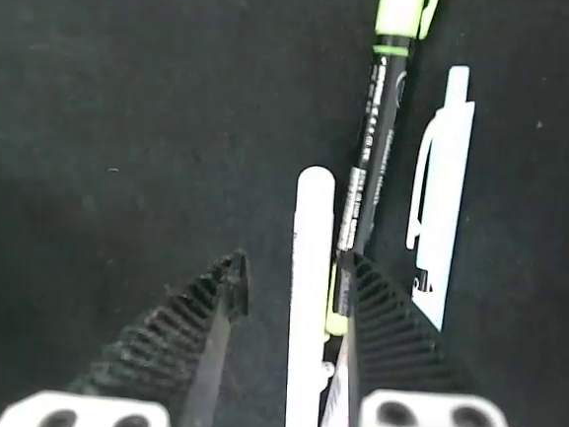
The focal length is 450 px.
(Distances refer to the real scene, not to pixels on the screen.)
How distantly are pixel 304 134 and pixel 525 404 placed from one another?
134mm

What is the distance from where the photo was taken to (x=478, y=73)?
136 millimetres

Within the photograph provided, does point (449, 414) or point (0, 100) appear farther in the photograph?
point (0, 100)

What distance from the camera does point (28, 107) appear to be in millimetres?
147

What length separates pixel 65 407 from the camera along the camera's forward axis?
3.00 inches

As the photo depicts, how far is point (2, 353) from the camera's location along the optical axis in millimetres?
180

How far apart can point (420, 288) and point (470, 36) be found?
0.267 feet

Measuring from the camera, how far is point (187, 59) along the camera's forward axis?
140 millimetres

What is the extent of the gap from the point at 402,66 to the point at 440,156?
3.1 centimetres

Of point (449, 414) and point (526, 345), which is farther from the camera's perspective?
point (526, 345)

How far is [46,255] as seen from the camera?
16.5 cm

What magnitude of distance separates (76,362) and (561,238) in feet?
0.608

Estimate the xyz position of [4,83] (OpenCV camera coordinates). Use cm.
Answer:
(-9.1, -4.2, 14.5)

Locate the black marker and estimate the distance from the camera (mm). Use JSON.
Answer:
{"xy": [369, 172], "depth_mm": 142}

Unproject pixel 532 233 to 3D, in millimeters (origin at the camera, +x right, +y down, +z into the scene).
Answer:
(83, 7, 152)

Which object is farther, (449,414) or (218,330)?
(218,330)

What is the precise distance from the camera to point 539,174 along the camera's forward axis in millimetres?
145

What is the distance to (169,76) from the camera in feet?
0.465
